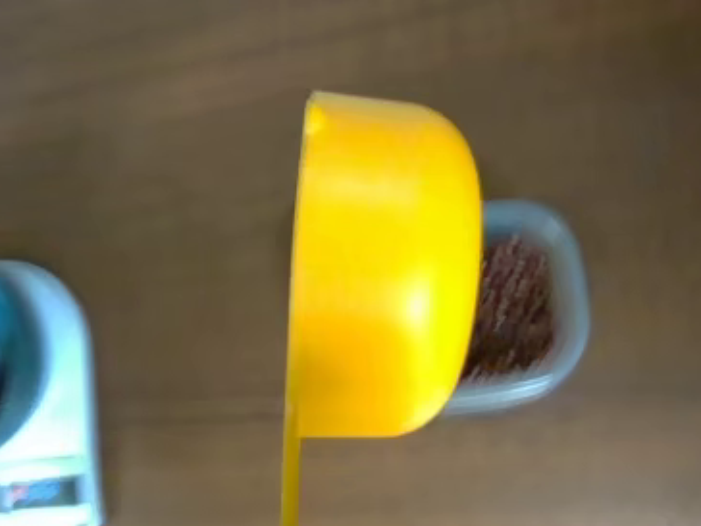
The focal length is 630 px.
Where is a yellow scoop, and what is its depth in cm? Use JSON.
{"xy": [389, 195], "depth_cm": 10.3}
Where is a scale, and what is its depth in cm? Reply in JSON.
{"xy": [18, 498], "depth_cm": 50.8}
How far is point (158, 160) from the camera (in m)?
0.546
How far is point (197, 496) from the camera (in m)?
0.496
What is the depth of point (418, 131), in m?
0.110
